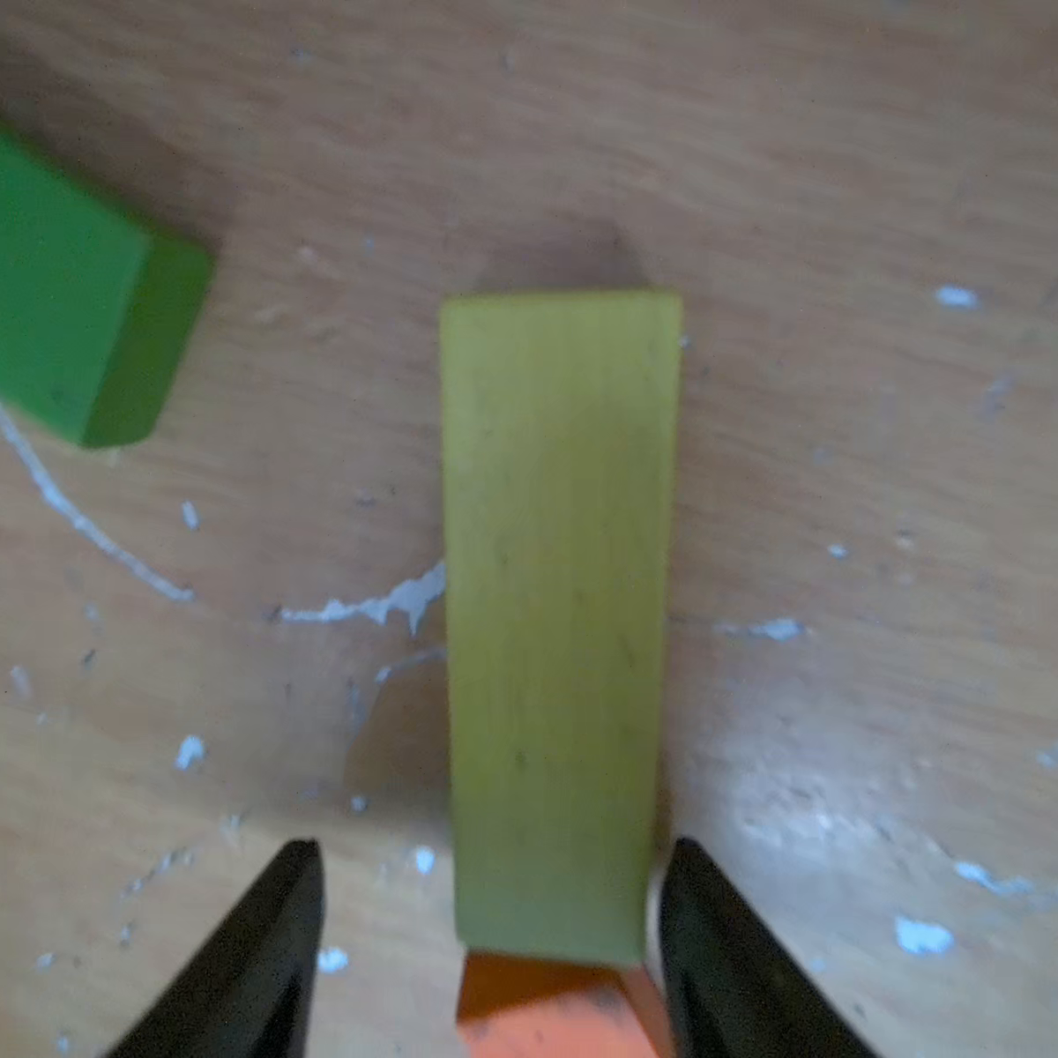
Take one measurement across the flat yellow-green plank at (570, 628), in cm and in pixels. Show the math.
Real size ≈ 2.7 cm
Edges: (446, 628), (665, 628)
Size in pixels = 665 − 446 = 219 px
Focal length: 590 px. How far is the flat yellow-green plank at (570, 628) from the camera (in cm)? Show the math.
Depth = focal length × real size / size in pixels = 590 × 2.7 / 219 = 7.3 cm
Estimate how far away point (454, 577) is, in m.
0.08
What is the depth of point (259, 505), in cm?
9.1
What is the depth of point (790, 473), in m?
0.08
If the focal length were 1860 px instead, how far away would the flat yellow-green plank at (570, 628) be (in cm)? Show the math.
Depth = focal length × real size / size in pixels = 1860 × 2.7 / 219 = 22.9 cm
